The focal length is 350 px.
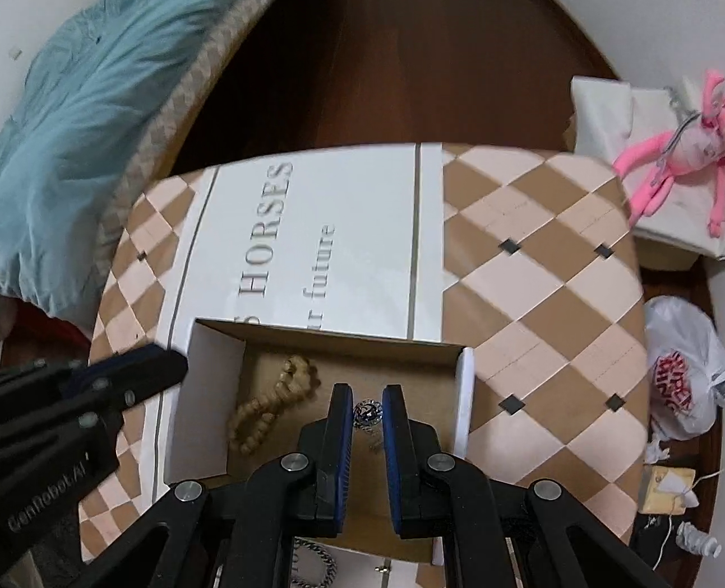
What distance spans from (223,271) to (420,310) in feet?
0.604

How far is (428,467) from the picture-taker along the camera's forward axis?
0.073m

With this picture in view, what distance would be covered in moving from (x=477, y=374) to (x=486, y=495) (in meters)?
0.177

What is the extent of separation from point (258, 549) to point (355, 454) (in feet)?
0.634

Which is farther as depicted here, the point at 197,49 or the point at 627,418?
the point at 197,49

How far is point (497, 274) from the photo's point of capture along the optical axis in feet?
0.812

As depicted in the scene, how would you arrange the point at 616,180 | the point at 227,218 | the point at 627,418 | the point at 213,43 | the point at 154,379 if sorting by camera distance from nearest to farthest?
the point at 154,379 → the point at 627,418 → the point at 616,180 → the point at 227,218 → the point at 213,43

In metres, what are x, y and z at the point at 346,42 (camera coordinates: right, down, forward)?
(-0.068, -1.018, 1.128)

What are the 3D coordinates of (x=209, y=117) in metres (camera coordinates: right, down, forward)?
(-0.595, -0.694, 1.133)

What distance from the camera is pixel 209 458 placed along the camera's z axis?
8.72 inches

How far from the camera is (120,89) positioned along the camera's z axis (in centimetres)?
37.3

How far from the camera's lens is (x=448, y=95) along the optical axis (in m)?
0.909

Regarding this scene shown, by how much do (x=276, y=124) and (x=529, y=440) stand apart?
112.2cm

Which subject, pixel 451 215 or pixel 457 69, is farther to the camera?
pixel 457 69

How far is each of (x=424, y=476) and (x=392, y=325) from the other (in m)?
0.183

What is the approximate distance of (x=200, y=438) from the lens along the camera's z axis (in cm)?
21.3

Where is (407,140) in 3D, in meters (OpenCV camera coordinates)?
(0.121, -0.420, 0.877)

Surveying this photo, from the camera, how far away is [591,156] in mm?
557

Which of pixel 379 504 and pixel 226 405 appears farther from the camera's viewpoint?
pixel 226 405

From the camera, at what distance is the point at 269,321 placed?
0.908ft

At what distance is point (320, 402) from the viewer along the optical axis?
0.243 metres

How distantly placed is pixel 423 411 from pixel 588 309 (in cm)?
14.7

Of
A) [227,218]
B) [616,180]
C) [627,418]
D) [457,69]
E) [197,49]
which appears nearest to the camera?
[627,418]
